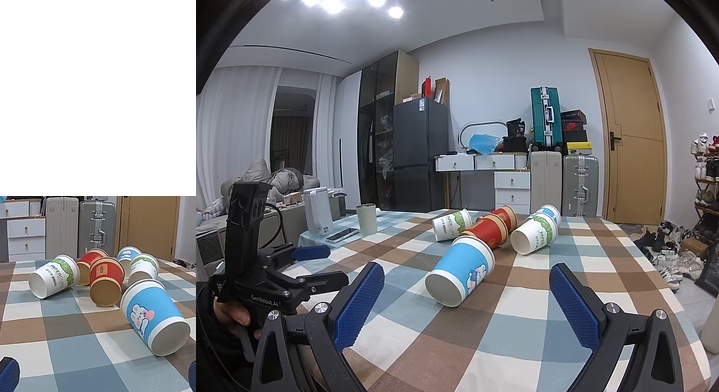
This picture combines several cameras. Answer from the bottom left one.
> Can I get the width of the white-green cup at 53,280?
around 5.9 centimeters
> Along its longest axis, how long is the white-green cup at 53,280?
around 10.3 centimeters
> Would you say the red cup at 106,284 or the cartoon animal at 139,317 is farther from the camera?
the red cup
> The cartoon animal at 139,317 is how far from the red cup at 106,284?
around 11.0 centimeters
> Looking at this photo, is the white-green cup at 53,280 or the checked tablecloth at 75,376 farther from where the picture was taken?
the white-green cup
